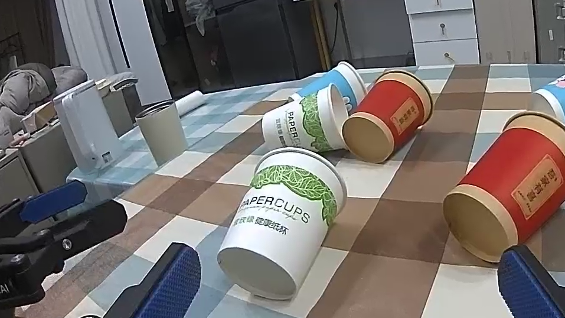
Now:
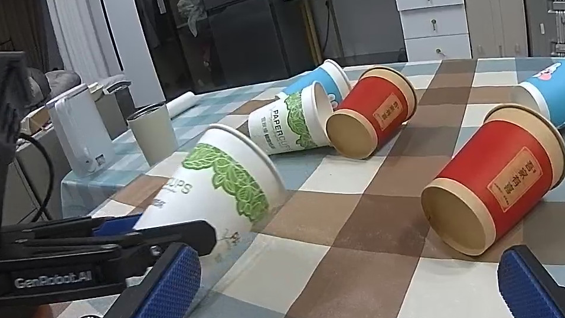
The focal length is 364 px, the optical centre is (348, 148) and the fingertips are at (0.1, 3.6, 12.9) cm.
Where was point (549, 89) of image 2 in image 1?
out of view
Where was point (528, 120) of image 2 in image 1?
[550, 128]
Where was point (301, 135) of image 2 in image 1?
[317, 137]
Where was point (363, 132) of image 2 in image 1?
[381, 135]
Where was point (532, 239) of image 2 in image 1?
[551, 246]
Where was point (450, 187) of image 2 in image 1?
[474, 194]
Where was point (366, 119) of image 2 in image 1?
[384, 123]
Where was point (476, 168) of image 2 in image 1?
[499, 175]
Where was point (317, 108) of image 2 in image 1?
[334, 111]
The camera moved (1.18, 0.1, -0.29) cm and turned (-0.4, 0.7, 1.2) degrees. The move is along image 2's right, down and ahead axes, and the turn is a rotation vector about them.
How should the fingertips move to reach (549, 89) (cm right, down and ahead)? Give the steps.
Same point in image 1: out of view, so can't triangulate
Depth ~ 28.9 cm
Right of the camera ~ 18.1 cm
Down from the camera ~ -5.3 cm
Offset = (right, down, depth) - fingertips = (18.1, -5.3, 28.9) - (0.1, 3.6, 12.9) = (18.0, -8.9, 16.0) cm
Would the fingertips close on that exact spot? no
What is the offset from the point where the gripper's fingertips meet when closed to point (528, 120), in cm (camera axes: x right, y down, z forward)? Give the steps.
Same point in image 1: (550, 128)
Lens distortion: too large to triangulate
Depth ~ 20.9 cm
Right of the camera ~ 11.4 cm
Down from the camera ~ -1.8 cm
Offset = (right, down, depth) - fingertips = (11.4, -1.8, 20.9) - (0.1, 3.6, 12.9) = (11.3, -5.4, 8.0) cm
Would the fingertips close on that exact spot? no
